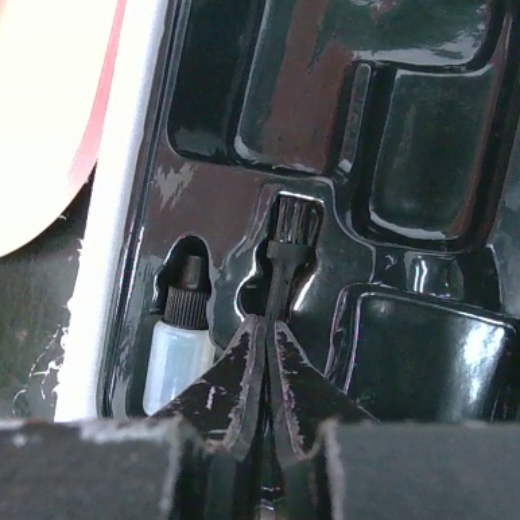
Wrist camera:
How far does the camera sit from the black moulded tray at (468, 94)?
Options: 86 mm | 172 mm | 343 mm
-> 172 mm
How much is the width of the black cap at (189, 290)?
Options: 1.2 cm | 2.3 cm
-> 1.2 cm
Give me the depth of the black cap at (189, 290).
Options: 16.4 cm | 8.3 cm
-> 16.4 cm
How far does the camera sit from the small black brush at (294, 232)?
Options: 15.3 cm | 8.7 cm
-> 15.3 cm
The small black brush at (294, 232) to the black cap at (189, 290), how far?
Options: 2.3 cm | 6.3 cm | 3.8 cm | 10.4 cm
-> 3.8 cm
